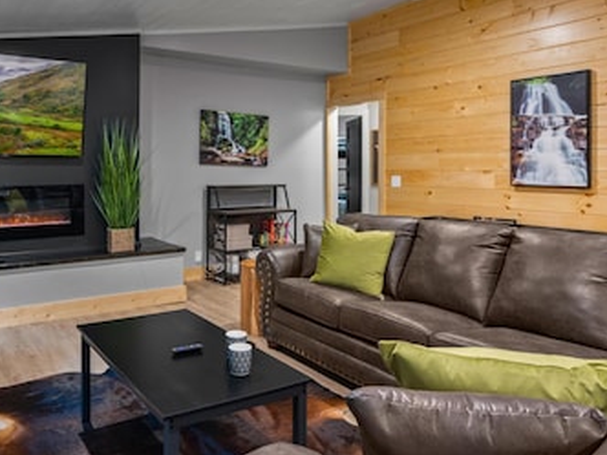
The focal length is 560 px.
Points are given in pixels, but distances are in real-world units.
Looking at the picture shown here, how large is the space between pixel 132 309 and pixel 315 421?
238 cm

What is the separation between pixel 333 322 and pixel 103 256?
2.15 meters

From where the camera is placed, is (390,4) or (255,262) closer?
(255,262)

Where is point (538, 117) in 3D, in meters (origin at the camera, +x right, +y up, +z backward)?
(1.65, 0.80, -4.15)

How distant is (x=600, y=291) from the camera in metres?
2.71

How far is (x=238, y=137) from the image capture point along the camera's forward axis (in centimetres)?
599

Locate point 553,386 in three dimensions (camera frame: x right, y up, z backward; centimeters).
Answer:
(46, -30, -116)

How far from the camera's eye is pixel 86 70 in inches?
177

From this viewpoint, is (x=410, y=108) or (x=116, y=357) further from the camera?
(x=410, y=108)

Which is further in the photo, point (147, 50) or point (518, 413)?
point (147, 50)

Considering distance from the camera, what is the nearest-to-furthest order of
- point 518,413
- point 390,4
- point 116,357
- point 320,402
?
1. point 518,413
2. point 116,357
3. point 320,402
4. point 390,4

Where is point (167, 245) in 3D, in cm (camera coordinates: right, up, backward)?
(-123, -16, -488)

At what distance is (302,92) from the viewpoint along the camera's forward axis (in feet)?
21.0

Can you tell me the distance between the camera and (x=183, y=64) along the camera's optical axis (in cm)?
551

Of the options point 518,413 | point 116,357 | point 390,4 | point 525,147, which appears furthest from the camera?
point 390,4

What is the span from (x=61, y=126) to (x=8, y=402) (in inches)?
97.3

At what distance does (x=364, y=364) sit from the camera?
308 centimetres

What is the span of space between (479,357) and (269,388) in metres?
1.03

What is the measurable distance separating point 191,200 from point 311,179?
62.7 inches

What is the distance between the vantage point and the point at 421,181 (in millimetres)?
5052

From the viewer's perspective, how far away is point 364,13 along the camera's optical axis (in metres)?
5.29

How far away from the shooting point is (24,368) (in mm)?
3218

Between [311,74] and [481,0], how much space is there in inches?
87.6
